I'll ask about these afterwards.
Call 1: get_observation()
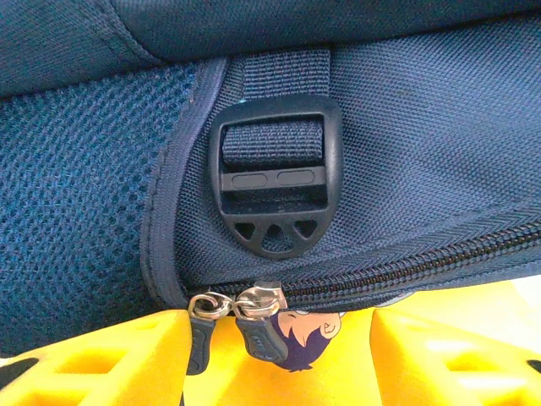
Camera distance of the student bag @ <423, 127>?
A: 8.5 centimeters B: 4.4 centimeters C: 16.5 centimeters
A
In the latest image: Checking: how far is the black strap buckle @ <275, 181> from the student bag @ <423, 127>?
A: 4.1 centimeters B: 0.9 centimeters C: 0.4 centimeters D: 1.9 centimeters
A
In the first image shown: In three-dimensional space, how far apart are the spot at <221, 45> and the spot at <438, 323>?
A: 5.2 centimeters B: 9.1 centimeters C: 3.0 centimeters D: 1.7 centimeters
B
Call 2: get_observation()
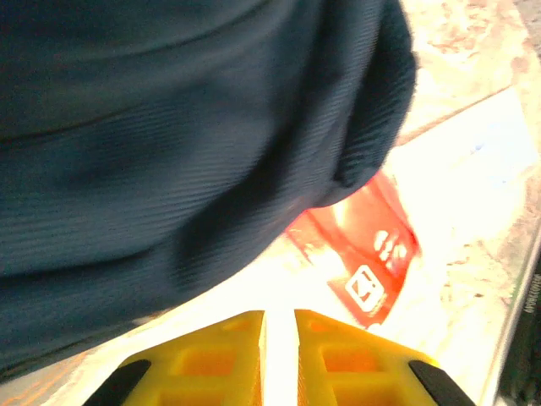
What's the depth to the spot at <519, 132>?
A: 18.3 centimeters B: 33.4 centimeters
B
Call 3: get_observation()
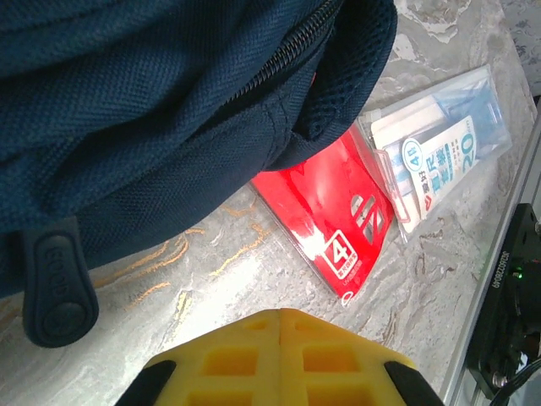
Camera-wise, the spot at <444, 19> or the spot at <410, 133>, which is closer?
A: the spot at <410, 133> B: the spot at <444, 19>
A
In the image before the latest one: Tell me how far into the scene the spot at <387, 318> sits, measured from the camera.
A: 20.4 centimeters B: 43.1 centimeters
A
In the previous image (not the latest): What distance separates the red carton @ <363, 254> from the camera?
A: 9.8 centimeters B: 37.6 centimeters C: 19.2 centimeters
C
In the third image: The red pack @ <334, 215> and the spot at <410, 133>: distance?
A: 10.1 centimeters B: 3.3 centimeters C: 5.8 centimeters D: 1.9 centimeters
A
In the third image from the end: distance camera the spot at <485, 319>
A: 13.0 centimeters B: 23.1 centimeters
A
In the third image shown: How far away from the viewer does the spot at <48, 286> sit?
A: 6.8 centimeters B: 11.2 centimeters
A
